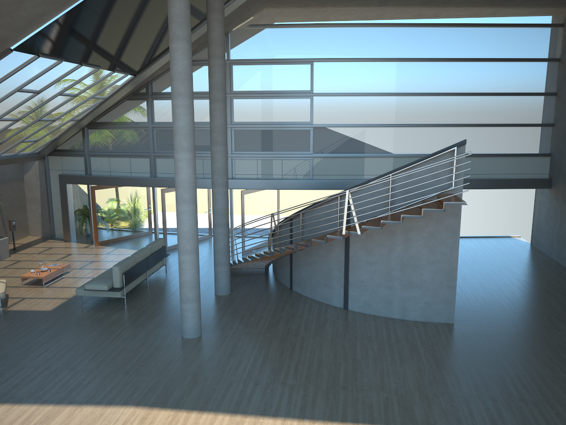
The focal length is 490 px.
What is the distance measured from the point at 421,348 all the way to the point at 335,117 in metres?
7.79

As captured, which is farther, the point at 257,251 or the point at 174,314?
the point at 257,251

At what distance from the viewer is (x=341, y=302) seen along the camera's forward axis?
1060 centimetres

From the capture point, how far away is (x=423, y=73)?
14251 mm

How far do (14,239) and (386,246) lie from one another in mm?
11913

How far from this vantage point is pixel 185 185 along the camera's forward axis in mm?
8648

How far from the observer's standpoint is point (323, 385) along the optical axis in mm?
7519

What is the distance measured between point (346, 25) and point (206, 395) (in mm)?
10812

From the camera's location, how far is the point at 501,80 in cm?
1438

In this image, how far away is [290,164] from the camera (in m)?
14.7

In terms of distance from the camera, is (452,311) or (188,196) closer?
(188,196)

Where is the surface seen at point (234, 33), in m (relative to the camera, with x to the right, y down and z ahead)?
(-1.42, -5.19, 14.23)

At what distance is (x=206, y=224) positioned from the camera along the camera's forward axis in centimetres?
1689

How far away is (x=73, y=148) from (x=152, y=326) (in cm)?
892

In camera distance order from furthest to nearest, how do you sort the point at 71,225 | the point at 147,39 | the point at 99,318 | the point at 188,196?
the point at 71,225 → the point at 147,39 → the point at 99,318 → the point at 188,196

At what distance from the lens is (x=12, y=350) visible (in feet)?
28.6

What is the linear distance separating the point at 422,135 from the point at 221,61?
6889 millimetres

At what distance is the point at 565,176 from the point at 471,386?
8.80 metres

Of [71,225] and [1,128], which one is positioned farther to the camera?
[71,225]

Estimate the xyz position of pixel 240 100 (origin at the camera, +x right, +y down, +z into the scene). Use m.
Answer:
(-1.27, -3.31, 14.56)

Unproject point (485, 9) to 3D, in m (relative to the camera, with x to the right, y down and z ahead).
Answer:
(5.77, -5.80, 13.99)

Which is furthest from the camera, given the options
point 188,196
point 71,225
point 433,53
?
point 71,225

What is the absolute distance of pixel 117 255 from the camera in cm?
1483
